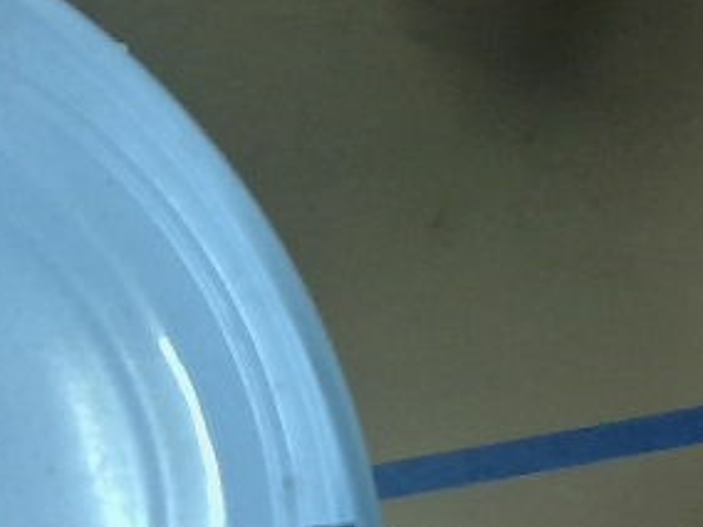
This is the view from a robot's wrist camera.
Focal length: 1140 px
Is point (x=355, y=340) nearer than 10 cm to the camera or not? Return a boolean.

false

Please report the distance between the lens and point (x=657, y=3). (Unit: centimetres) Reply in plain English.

Its depth is about 28.7 cm.

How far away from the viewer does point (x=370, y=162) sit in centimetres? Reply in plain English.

29.5 cm from the camera.

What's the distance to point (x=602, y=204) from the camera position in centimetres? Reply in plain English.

Approximately 29.6 cm.

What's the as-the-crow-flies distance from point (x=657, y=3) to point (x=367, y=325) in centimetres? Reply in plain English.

Looks like 11.0 cm.

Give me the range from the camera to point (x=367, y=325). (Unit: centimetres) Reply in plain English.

It's roughly 30.2 cm from the lens.

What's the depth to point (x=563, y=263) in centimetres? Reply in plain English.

Somewhere near 29.9 cm.

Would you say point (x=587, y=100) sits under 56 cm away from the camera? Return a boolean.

true

